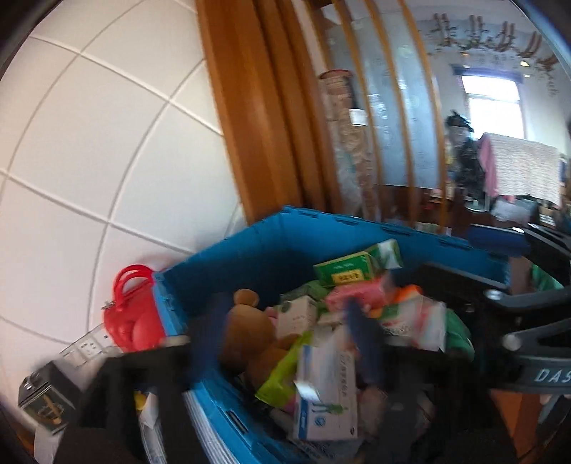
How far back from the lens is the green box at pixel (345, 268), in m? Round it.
0.42 metres.

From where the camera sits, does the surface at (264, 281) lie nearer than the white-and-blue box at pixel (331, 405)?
No.

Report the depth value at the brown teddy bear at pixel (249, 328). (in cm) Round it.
32 centimetres.

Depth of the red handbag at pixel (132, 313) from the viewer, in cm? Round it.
43 centimetres.

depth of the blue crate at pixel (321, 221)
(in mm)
510 millimetres.

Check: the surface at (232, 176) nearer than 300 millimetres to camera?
No.

